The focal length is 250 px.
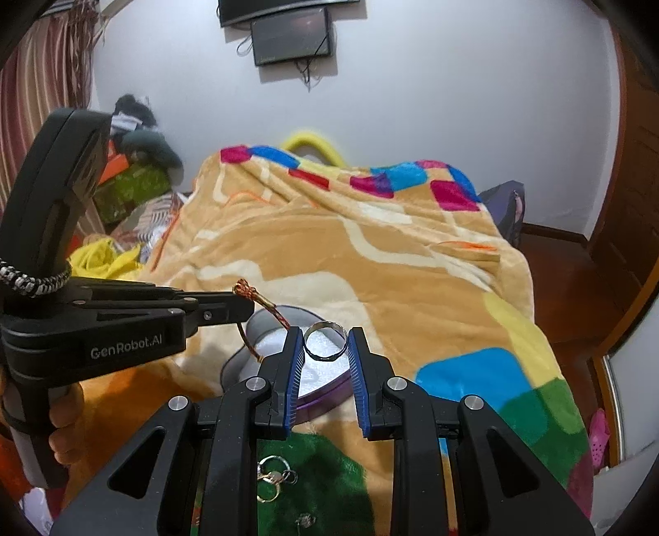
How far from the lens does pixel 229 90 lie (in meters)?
1.095

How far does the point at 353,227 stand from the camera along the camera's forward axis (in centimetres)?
33.4

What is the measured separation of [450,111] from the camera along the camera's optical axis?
0.973 m

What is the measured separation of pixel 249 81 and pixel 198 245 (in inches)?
46.00

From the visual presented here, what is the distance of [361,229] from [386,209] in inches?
10.00

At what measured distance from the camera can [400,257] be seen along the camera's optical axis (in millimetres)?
293

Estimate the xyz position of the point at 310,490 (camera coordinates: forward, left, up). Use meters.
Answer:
(0.117, 0.007, -0.137)

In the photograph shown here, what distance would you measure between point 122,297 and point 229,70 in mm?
1492

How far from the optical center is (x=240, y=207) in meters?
0.497

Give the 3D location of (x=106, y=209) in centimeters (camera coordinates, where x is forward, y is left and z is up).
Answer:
(122.4, 145.2, 42.7)

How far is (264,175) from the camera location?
55.6cm

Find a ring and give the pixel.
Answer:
(325,341)

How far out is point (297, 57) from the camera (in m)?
0.894

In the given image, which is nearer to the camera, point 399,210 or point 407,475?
point 407,475

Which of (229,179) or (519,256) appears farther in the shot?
(229,179)

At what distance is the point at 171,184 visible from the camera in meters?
1.567

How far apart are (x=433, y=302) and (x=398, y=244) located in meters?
0.102

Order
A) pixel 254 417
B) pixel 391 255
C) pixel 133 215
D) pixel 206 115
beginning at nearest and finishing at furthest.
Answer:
pixel 254 417, pixel 391 255, pixel 133 215, pixel 206 115
